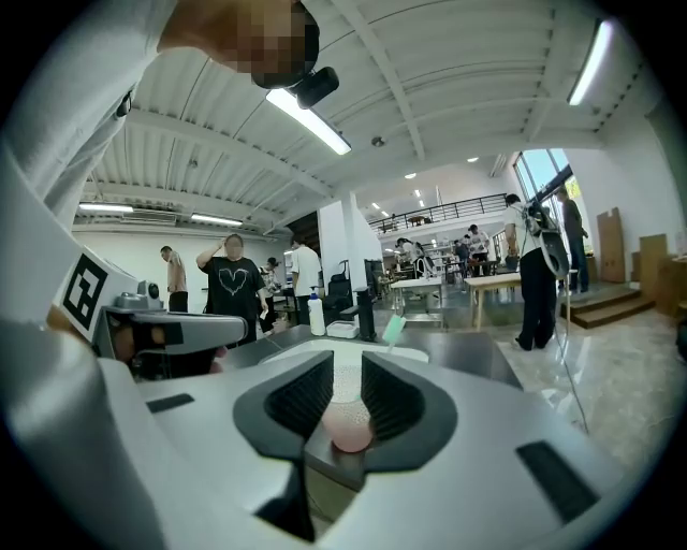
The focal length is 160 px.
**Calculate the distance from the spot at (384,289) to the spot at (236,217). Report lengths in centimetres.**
Roughly 362.0 cm in a straight line.

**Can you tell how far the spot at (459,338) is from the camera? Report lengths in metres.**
Around 0.399 m.

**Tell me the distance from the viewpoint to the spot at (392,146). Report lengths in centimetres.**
Estimated at 187.3 cm.

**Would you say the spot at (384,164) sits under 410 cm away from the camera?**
yes

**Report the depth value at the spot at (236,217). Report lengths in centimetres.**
Roughly 308.4 cm.

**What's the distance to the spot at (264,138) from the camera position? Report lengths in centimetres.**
About 147.8 cm from the camera.

